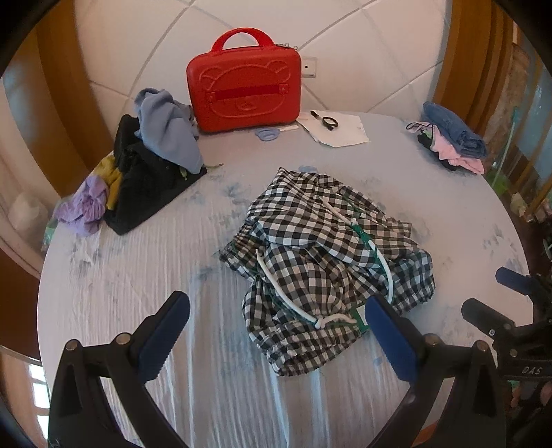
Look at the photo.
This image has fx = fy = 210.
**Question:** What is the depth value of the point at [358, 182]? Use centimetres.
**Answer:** 42.6cm.

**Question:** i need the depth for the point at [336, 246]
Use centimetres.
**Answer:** 25.2cm.

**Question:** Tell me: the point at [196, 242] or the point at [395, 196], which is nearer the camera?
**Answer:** The point at [196, 242].

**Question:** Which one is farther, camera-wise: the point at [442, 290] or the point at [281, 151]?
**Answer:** The point at [281, 151].

